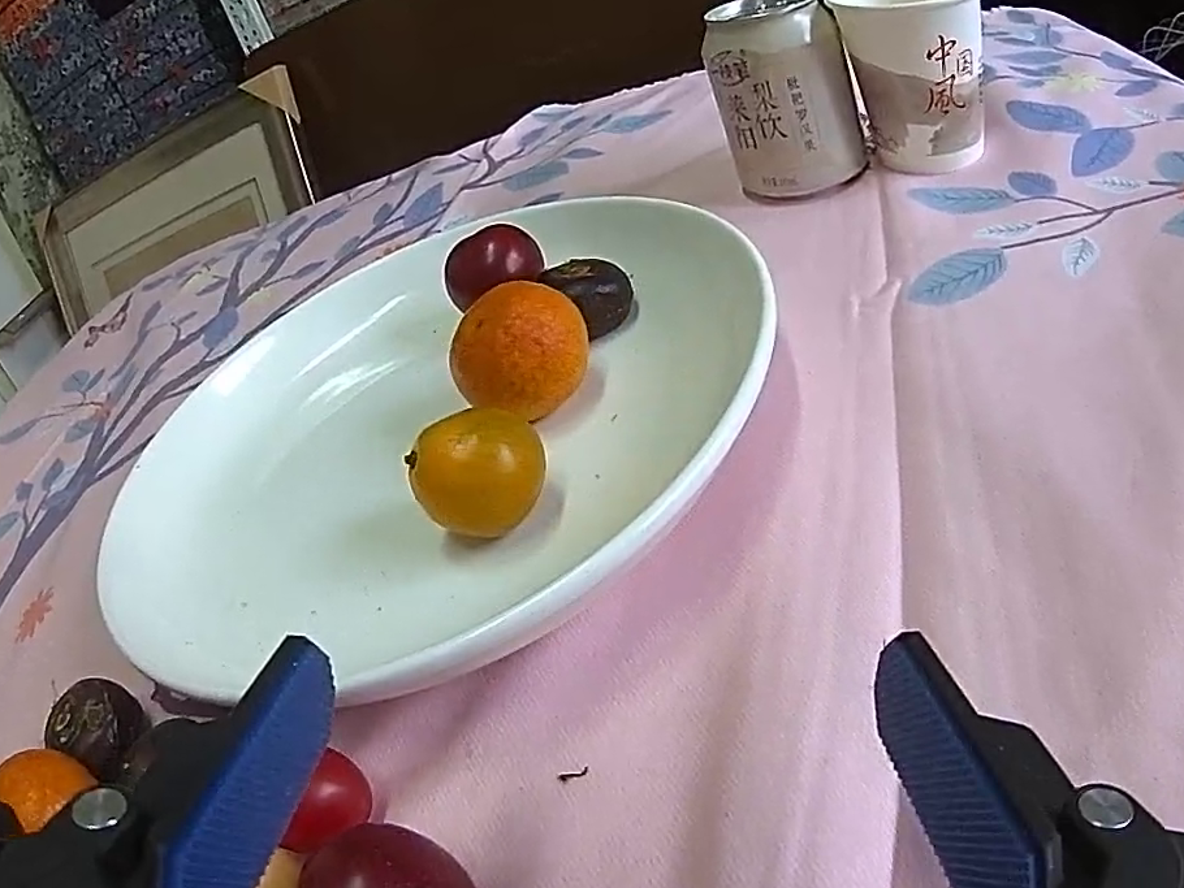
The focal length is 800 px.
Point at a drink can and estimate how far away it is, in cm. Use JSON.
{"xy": [772, 46], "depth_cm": 30.9}
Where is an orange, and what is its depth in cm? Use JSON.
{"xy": [519, 351], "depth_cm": 24.8}
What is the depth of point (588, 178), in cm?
44.5
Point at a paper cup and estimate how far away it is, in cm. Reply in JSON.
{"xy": [910, 29], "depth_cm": 28.2}
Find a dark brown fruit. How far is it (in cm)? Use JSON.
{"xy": [599, 287], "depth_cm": 29.3}
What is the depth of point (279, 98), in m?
1.093
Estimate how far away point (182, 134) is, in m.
1.147
